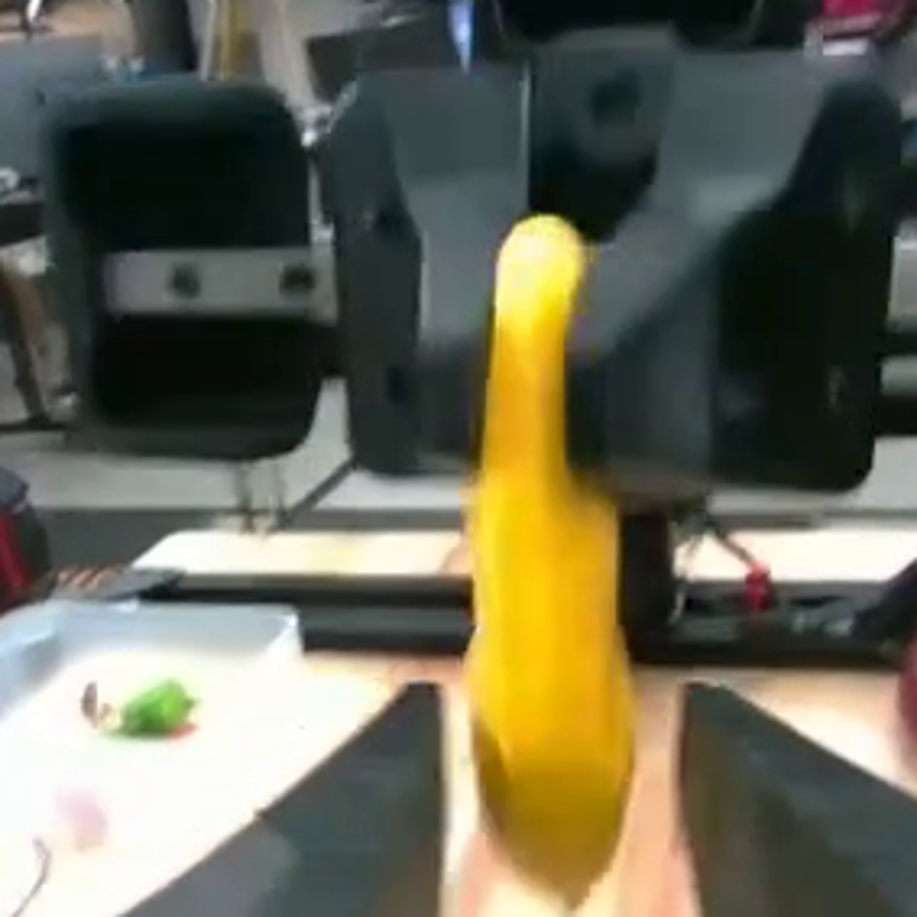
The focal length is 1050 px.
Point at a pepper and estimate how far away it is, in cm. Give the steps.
Pixel: (539, 568)
Opposite edges: (504, 240), (572, 901)
Apparent span = sqrt((572 - 504)^2 + (901 - 240)^2) = 664 px
True span: about 6.7 cm
Depth = focal length * true span / apparent span = 1050 * 6.7 / 664 = 10.6 cm
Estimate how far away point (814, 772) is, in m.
0.084
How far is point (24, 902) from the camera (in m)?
0.475
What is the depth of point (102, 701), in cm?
59.7
